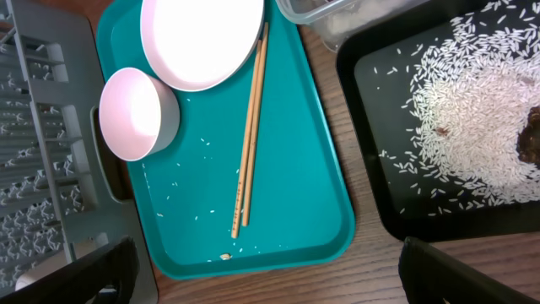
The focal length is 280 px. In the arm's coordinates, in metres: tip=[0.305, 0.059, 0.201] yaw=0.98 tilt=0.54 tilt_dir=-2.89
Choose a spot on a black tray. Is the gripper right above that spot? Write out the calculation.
Black tray: at (507, 219)
Where the gripper would land: (351, 170)
Offset right in the image: about 0.127 m
Offset up in the image: about -0.029 m
Image right, in the arm's axes = (cos(yaw), sin(yaw)) = (cos(0.98), sin(0.98)) = (0.557, 0.830)
Image up, in the arm's axes = (-sin(yaw), cos(yaw)) = (-0.830, 0.557)
Move = offset right * image right + offset up * image up = 0.127 * (0.557, 0.830) + (-0.029) * (-0.830, 0.557) = (0.095, 0.089) m
Goal = tip + move = (0.305, 0.059) + (0.095, 0.089) = (0.400, 0.148) m
Length of the move = sqrt(0.095^2 + 0.089^2) = 0.130 m
Lined up (within 0.02 m)? 0.130 >= 0.02, so no
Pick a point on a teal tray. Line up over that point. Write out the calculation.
Teal tray: at (299, 232)
Where the gripper would land: (351, 170)
Offset right in the image: about -0.056 m
Offset up in the image: about -0.077 m
Image right, in the arm's axes = (cos(yaw), sin(yaw)) = (cos(0.98), sin(0.98)) = (0.557, 0.830)
Image up, in the arm's axes = (-sin(yaw), cos(yaw)) = (-0.830, 0.557)
Move = offset right * image right + offset up * image up = -0.056 * (0.557, 0.830) + (-0.077) * (-0.830, 0.557) = (0.033, -0.089) m
Goal = tip + move = (0.305, 0.059) + (0.033, -0.089) = (0.338, -0.030) m
Length of the move = sqrt(0.033^2 + (-0.089)^2) = 0.095 m
Lined up already (within 0.02 m)? 0.095 >= 0.02, so no
